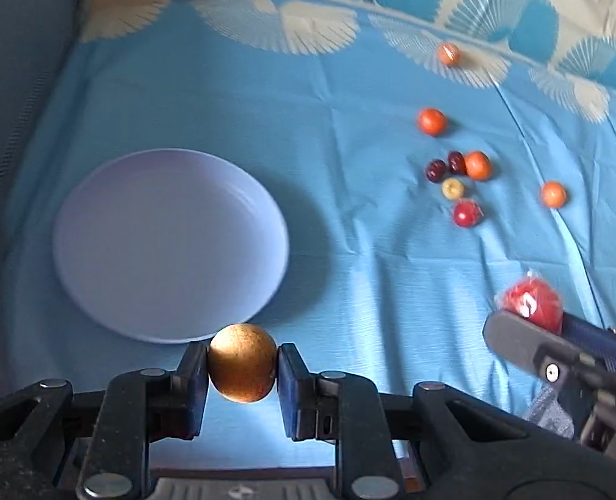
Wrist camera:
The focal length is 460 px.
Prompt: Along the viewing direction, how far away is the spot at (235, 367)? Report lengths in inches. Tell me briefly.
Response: The spot at (235, 367) has a depth from the camera of 5 inches.

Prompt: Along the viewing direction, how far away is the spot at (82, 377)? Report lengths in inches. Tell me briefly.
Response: The spot at (82, 377) has a depth from the camera of 12 inches.

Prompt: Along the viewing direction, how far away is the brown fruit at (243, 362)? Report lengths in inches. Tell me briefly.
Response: The brown fruit at (243, 362) has a depth from the camera of 5 inches.

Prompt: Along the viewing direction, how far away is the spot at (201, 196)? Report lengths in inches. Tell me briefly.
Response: The spot at (201, 196) has a depth from the camera of 16 inches.

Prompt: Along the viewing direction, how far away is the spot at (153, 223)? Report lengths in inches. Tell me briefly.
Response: The spot at (153, 223) has a depth from the camera of 15 inches.

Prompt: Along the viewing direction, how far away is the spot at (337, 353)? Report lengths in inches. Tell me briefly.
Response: The spot at (337, 353) has a depth from the camera of 15 inches.

